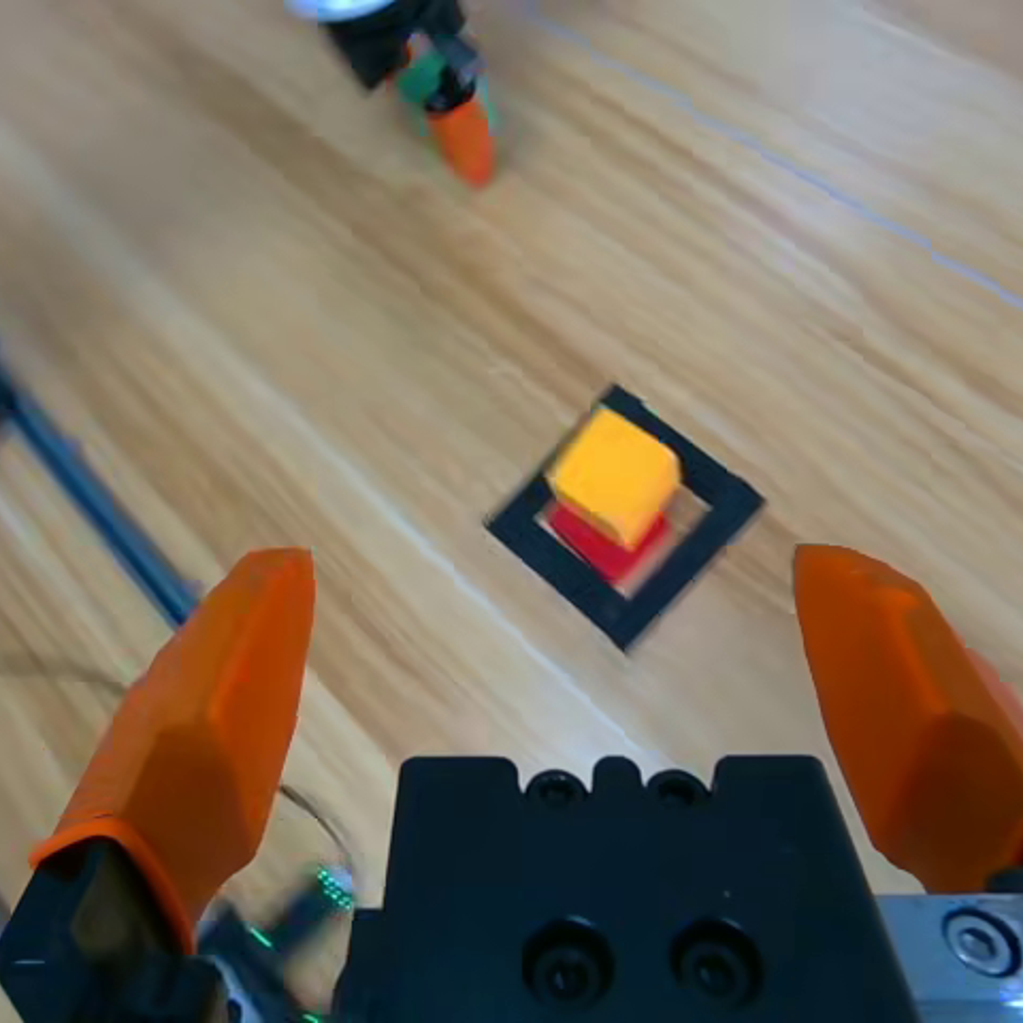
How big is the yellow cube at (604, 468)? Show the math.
Actual span ~ 4.9 cm
Edges: (569, 444), (662, 508)
Span in pixels = sqrt((662 - 569)**2 + (508 - 444)**2) = 113 px
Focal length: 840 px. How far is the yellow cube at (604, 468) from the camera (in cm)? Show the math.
Distance from the camera = focal length * actual span / span in pixels = 840 * 4.9 / 113 = 36.4 cm
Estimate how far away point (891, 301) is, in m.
0.42
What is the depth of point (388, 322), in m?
0.49
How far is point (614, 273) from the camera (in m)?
0.46
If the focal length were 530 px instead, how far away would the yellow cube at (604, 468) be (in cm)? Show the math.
Distance from the camera = focal length * actual span / span in pixels = 530 * 4.9 / 113 = 23.0 cm
